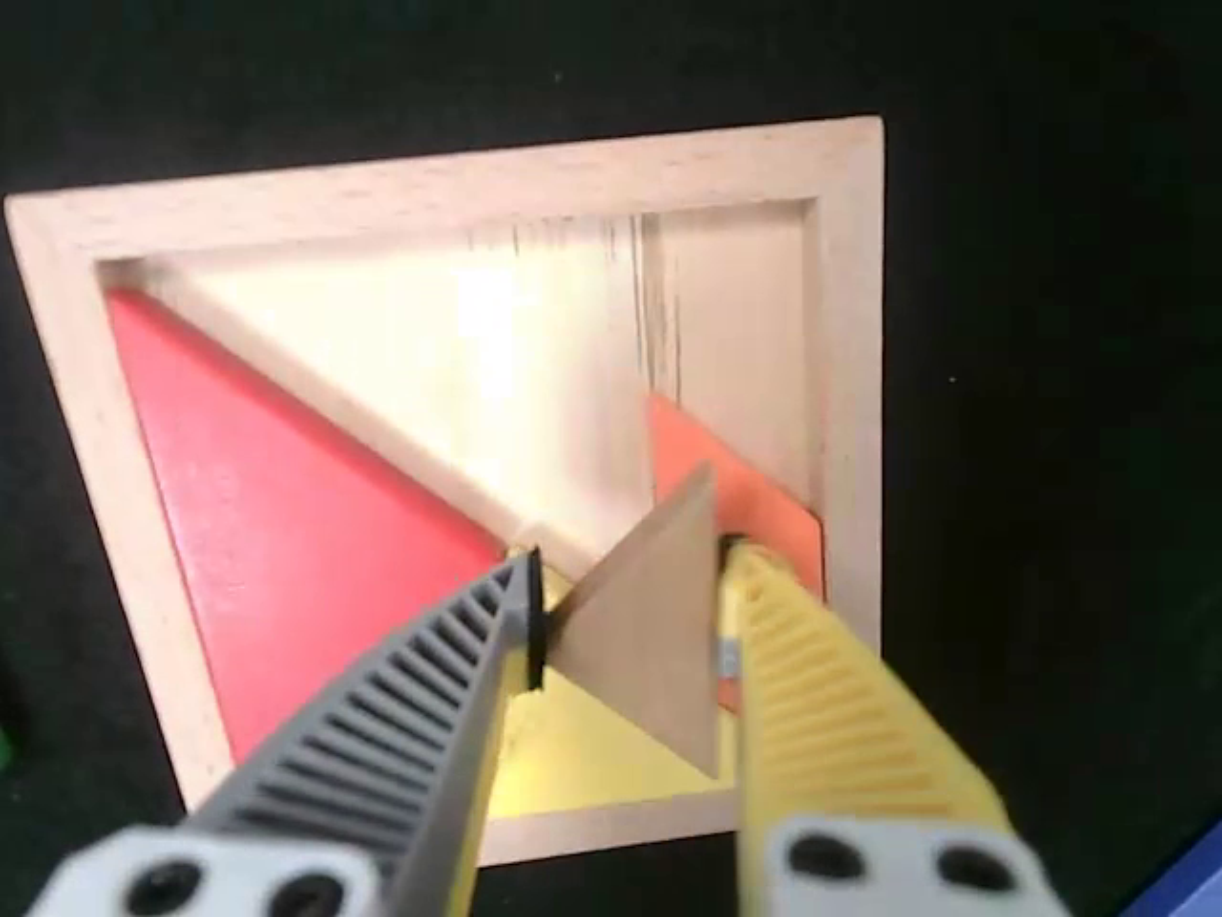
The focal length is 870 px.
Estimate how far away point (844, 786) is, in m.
0.087
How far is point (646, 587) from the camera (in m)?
0.122
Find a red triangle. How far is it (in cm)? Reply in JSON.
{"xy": [312, 549], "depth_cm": 13.4}
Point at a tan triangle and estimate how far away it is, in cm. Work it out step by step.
Position in the image: (634, 625)
Edge pixels: (554, 620), (715, 620)
Size in the image = 715 - 554 = 161 px
Physical size ~ 2.3 cm
Distance from the camera = focal length * physical size / size in the image = 870 * 2.3 / 161 = 12.4 cm
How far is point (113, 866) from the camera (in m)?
0.071
